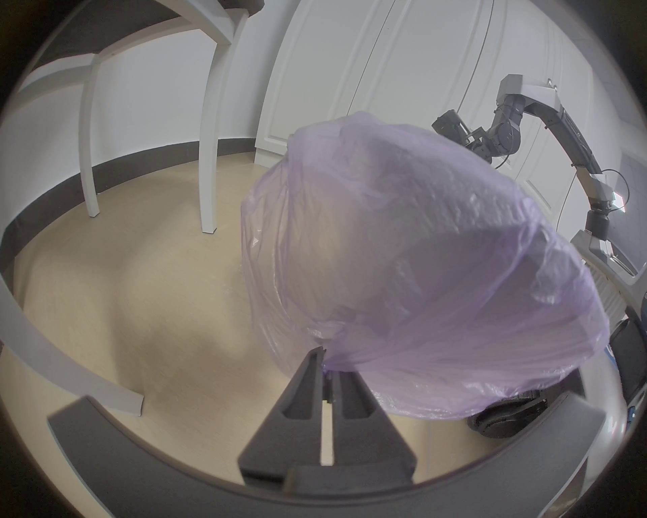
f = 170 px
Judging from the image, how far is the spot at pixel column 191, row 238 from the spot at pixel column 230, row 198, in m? 0.217 m
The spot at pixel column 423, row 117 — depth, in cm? 50.0 cm
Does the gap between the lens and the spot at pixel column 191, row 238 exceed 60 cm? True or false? false
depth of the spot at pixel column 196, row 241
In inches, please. 11.8 in
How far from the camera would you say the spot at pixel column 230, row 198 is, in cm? 46.7 cm
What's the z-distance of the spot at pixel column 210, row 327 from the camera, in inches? 7.8 in
